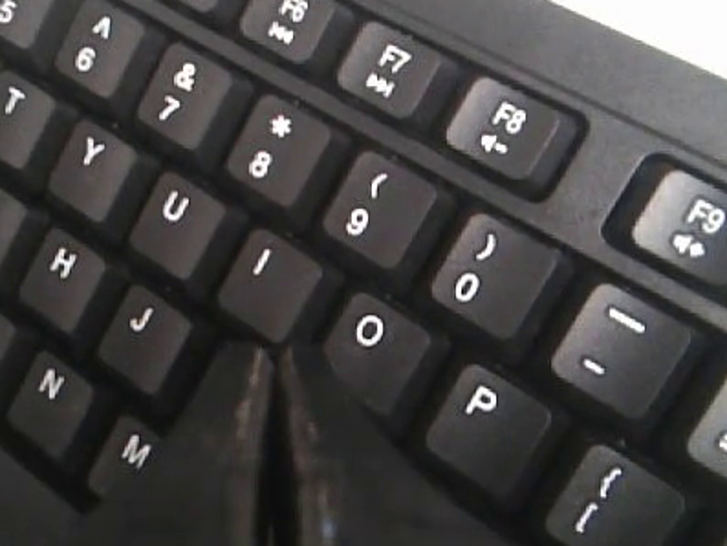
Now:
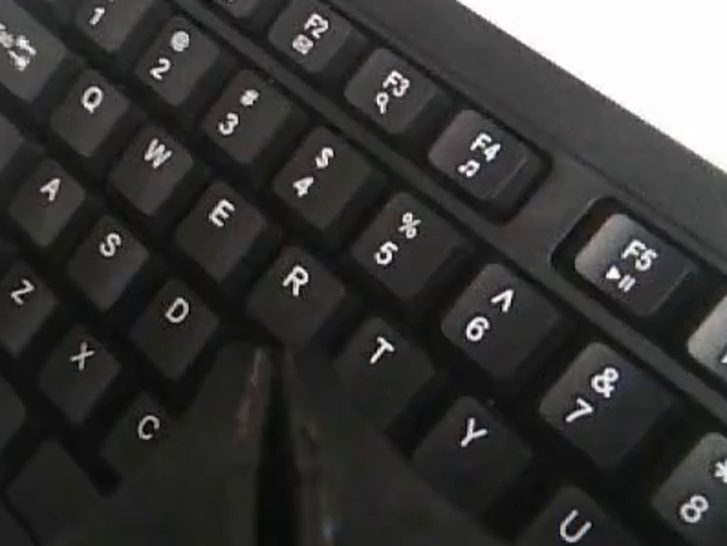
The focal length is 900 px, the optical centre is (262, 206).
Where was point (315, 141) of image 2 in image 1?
out of view
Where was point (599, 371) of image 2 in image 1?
[179, 68]
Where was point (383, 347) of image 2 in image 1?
[14, 95]
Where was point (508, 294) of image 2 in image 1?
[104, 20]
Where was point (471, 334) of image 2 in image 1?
[80, 64]
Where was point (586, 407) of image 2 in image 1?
[173, 102]
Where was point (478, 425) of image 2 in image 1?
[94, 142]
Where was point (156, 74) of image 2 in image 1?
out of view
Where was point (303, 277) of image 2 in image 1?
out of view
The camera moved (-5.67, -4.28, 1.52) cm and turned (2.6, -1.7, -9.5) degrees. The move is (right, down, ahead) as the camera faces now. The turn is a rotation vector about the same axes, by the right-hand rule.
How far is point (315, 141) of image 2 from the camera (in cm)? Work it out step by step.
Match in image 1: out of view, so can't triangulate
Depth by eye ≈ 16.0 cm
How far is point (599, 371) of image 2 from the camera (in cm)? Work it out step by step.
Match in image 1: (179, 68)
Lens distortion: small
Corrected for the turn = (179, 68) rotated by (-2.6, 1.7, 9.5) degrees = (227, 100)
Shift in x = 227 − 599 = -372 px
Pixels from centre = 227 − 262 = -35 px
Depth = (focal length × move right − pixels from centre × move ahead) ÷ shift = (900 × (-5.67) − (-35) × 1.52) ÷ (-372) = (-5103 − (-53.2)) ÷ (-372) = -5049.8 ÷ (-372) = 13.6 cm
